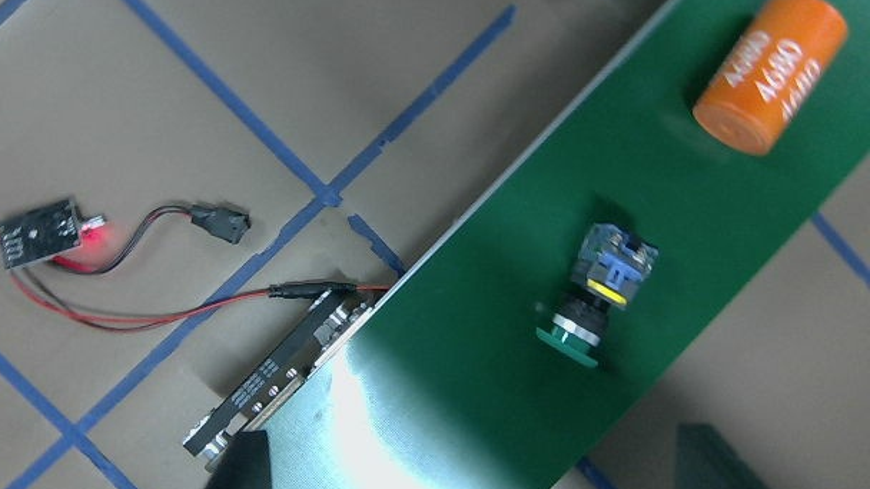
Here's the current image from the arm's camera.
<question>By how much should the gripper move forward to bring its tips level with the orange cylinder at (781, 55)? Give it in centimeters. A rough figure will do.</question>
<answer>23 centimeters.</answer>
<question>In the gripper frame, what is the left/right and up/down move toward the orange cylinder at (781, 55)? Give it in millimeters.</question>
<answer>194 millimeters right and 117 millimeters up.</answer>
